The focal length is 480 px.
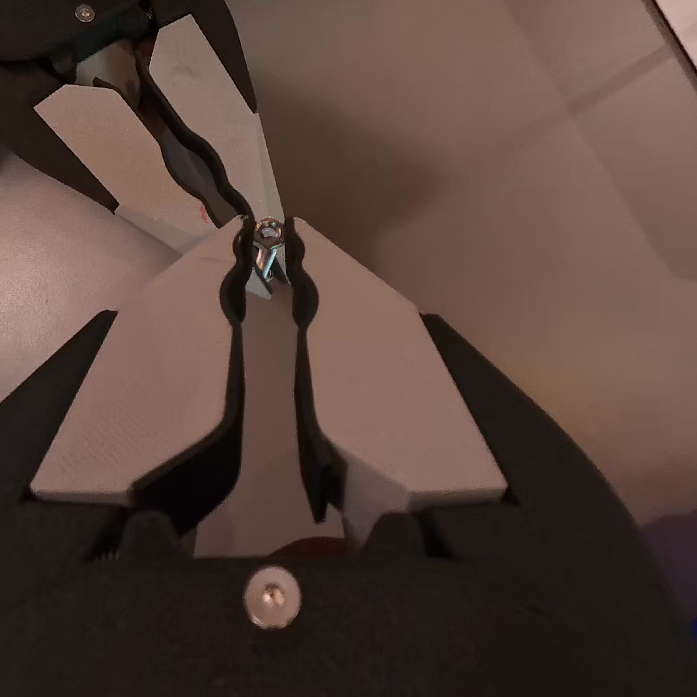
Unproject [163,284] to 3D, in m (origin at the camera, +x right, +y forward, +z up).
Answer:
(-0.041, 0.097, 0.014)

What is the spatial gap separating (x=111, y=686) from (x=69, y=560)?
1.6 cm

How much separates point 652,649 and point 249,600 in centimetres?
4.2

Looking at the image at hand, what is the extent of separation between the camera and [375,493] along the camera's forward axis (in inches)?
2.82

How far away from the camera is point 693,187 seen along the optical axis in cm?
28.1

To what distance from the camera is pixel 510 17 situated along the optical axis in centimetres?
27.4

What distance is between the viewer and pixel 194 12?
0.467ft

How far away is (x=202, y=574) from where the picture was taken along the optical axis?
0.179ft

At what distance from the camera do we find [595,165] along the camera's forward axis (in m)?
0.274

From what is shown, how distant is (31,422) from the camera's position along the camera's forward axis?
2.69 inches

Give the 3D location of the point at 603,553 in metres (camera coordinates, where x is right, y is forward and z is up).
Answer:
(0.029, 0.068, -0.023)

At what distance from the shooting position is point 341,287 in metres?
0.103

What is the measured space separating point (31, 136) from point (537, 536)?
0.162 m

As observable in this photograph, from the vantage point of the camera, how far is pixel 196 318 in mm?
90

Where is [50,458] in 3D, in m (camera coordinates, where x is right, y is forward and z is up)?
(-0.043, 0.065, -0.015)
